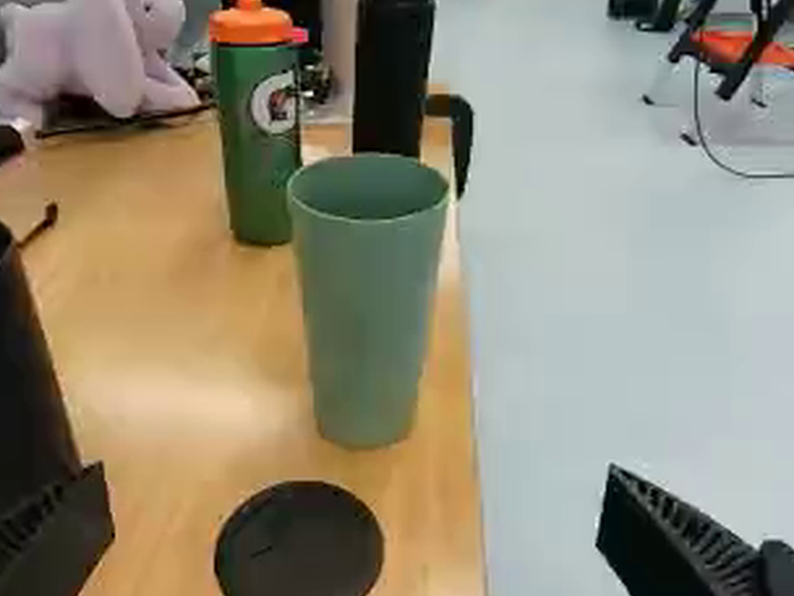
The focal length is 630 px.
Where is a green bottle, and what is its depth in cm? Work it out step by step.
Pixel: (257, 40)
Endpoints: (220, 117), (299, 117)
Size in the image = 299 - 220 = 79 px
Real size ~ 6.9 cm
Distance = focal length * real size / size in the image = 630 * 6.9 / 79 = 55.0 cm
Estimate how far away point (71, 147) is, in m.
0.826
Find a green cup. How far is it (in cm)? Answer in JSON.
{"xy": [366, 307], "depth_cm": 33.1}
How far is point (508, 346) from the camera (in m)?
1.603
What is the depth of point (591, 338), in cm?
163.0
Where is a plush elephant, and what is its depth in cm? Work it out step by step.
Pixel: (92, 45)
Endpoints: (6, 44), (178, 28)
Size in the image = sqrt((178 - 6)**2 + (44 - 28)**2) = 173 px
Real size ~ 22.2 cm
Distance = focal length * real size / size in the image = 630 * 22.2 / 173 = 80.8 cm
